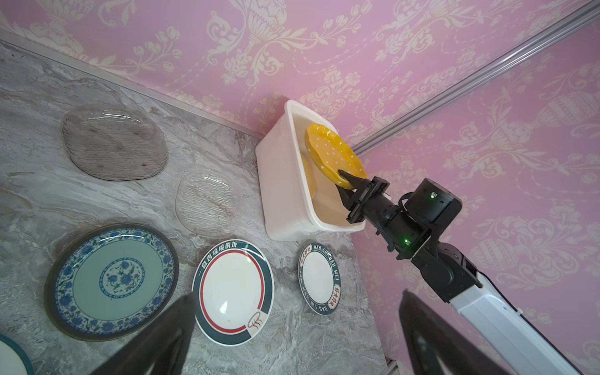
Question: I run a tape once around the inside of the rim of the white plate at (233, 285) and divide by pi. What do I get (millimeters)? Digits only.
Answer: 162

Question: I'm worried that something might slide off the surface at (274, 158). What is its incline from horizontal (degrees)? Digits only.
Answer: 89

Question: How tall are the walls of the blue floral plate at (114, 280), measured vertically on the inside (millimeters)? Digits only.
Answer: 13

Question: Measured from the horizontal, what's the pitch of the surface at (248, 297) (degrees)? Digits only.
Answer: 1

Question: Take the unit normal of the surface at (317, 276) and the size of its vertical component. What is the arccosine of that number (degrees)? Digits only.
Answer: 4

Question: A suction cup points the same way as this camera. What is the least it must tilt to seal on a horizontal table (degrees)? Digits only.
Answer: 54

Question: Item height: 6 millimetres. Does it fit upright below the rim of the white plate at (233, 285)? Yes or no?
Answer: yes

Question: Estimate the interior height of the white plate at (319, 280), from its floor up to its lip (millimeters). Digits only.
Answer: 10

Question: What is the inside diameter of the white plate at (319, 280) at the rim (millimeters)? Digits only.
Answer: 154

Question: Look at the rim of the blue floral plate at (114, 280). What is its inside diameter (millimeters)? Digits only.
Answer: 137

